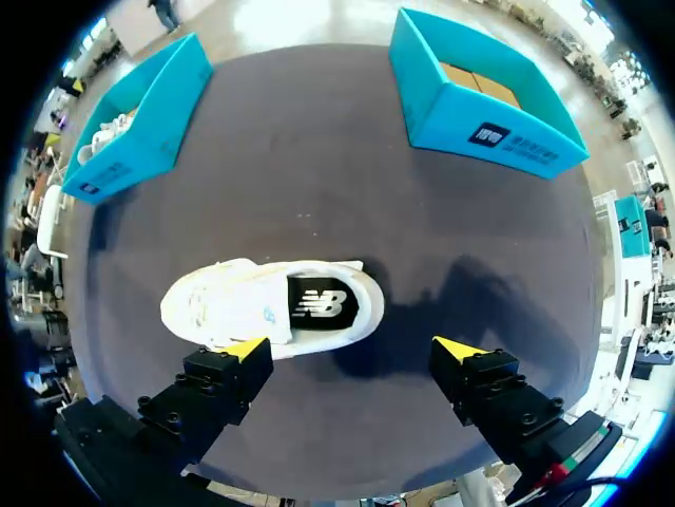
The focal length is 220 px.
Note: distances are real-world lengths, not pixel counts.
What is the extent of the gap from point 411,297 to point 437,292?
38 millimetres

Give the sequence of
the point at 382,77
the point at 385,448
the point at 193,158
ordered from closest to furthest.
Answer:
the point at 385,448 → the point at 193,158 → the point at 382,77

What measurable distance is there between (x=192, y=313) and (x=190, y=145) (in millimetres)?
306

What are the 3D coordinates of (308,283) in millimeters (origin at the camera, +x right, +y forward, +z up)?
(-48, 238, -26)

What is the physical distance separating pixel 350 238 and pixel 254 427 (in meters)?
0.328

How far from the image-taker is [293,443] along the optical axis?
0.250 metres

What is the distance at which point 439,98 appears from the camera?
0.198 metres

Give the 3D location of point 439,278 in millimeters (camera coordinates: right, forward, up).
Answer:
(121, 291, -26)

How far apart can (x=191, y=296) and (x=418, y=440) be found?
39.4 cm

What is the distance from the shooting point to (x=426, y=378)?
276 millimetres

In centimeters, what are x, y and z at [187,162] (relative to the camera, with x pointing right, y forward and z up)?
(-28.9, 28.1, 17.0)

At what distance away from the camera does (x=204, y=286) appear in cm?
20.3

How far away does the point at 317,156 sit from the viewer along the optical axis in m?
0.297

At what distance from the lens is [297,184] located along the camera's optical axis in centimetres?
29.0

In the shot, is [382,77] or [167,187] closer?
[167,187]

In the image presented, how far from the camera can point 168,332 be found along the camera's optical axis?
0.829 feet

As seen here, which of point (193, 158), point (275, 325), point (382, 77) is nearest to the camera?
point (275, 325)

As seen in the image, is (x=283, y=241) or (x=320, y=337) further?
(x=283, y=241)

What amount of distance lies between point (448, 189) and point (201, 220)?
1.242 ft

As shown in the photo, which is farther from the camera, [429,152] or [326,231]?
[429,152]

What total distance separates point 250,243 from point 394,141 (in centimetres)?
26.4

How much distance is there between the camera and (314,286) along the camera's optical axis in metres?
0.239

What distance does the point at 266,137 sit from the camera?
0.295 m
